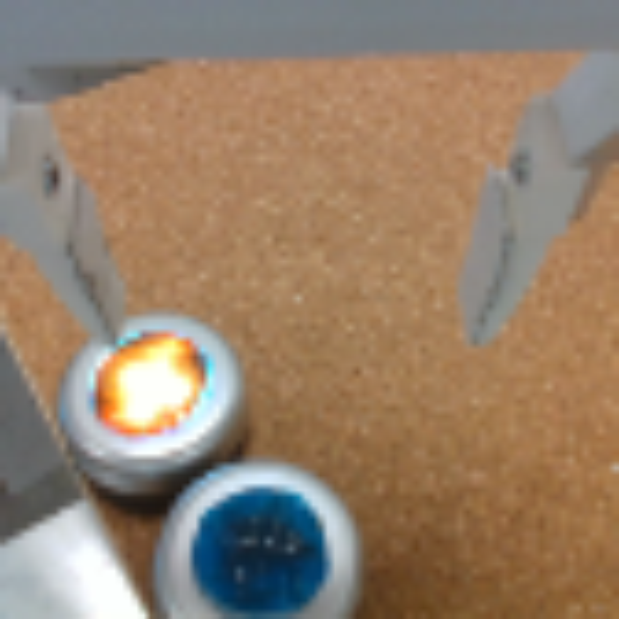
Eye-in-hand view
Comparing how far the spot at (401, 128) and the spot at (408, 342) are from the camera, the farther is the spot at (401, 128).
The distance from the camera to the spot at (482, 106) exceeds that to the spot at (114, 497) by 13.8 centimeters.
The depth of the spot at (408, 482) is 30.2 centimeters.
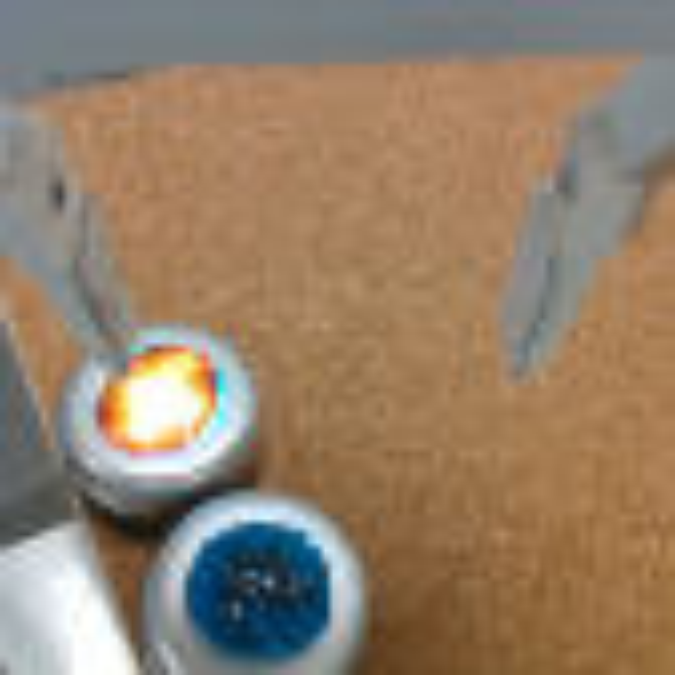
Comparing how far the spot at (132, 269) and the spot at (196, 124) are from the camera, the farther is the spot at (196, 124).
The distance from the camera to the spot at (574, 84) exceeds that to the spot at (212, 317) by 10.8 centimeters.
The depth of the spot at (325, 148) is 42.0 centimeters.
